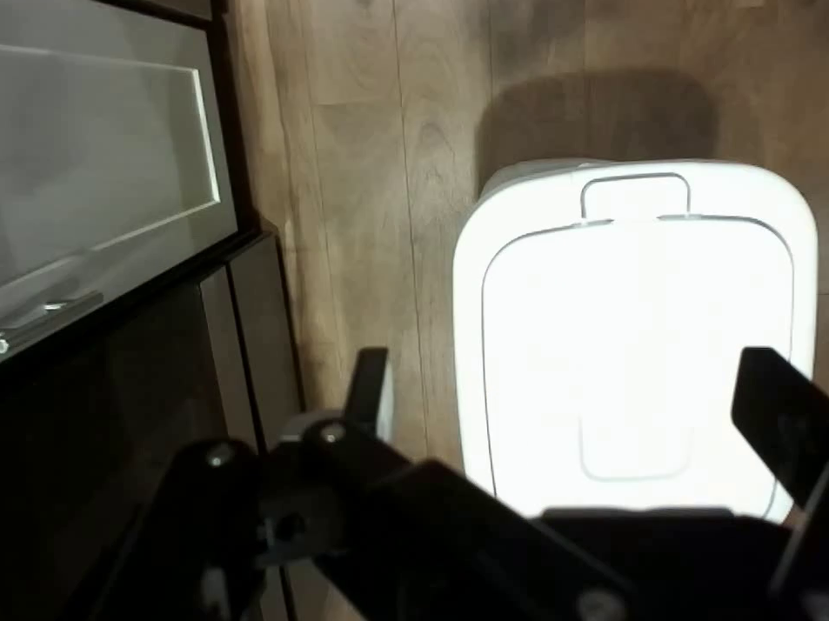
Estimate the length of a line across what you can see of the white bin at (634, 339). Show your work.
True span ≈ 31.4 cm
Opposite edges: (453, 333), (815, 343)
Apparent span = √((815 - 453)² + (343 - 333)²) = 362 px
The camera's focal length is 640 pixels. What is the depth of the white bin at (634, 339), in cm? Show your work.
Depth = focal length · true span / apparent span = 640 · 31.4 / 362 = 55.5 cm
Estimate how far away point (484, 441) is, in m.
0.594
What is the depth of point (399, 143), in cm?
108.4
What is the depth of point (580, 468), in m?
0.599
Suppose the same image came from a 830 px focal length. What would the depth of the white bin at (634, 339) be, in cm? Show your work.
Depth = focal length · true span / apparent span = 830 · 31.4 / 362 = 72.0 cm
